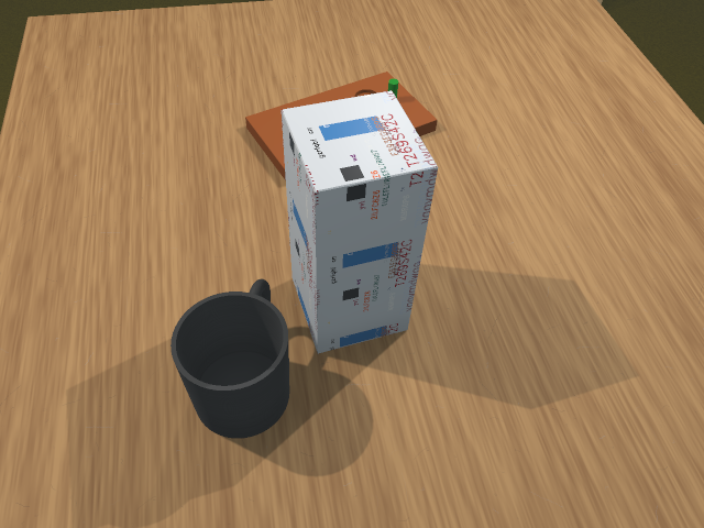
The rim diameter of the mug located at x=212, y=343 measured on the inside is 8.1 centimeters.
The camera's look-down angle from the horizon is 51°.
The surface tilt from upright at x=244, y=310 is 2°.
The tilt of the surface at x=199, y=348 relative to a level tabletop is 88°.
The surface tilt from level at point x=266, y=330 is 88°.
